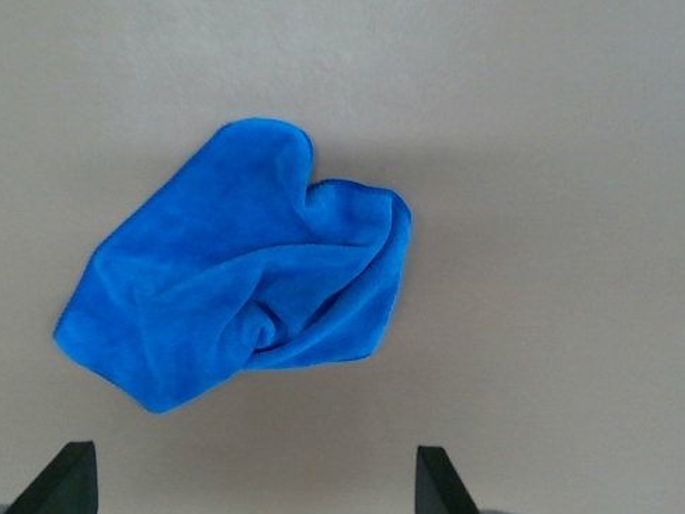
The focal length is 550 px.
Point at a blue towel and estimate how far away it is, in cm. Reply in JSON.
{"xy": [247, 267], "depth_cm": 41.2}
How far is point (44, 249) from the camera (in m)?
0.424
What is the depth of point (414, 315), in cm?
44.5
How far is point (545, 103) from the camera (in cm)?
39.5
